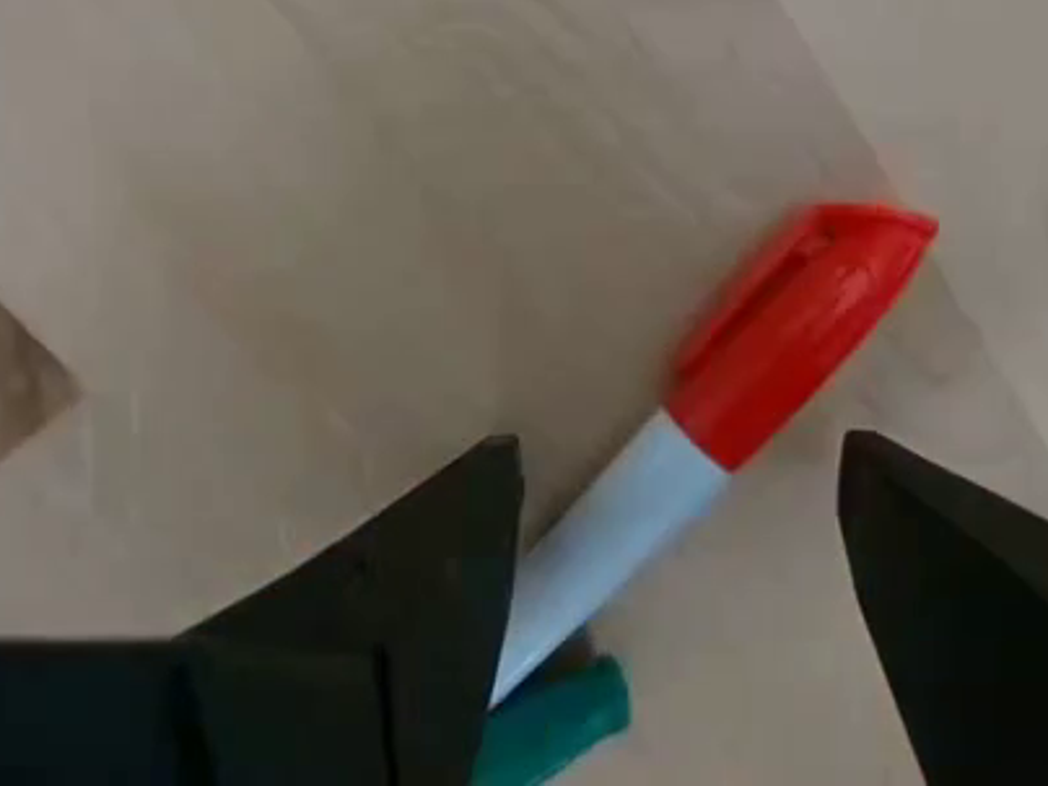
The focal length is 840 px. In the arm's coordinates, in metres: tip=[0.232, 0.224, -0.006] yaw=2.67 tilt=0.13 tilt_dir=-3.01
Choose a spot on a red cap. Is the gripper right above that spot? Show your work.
Red cap: pixel (813, 291)
Where the gripper would land: (671, 464)
Gap right in the picture ≈ 0.013 m
Gap up in the picture ≈ 0.026 m
Picture right, in the arm's axes = (cos(yaw), sin(yaw)) = (cos(2.67), sin(2.67)) = (-0.891, 0.454)
Picture up, in the arm's axes = (-sin(yaw), cos(yaw)) = (-0.454, -0.891)
Move = gap right × picture right + gap up × picture up = 0.013 × (-0.891, 0.454) + 0.026 × (-0.454, -0.891) = (-0.023, -0.017) m
Goal = tip + move = (0.232, 0.224) + (-0.023, -0.017) = (0.209, 0.207) m
Length of the move = √((-0.023)² + (-0.017)²) = 0.029 m
Lined up (within 0.02 m)? 0.029 ≥ 0.02, so no
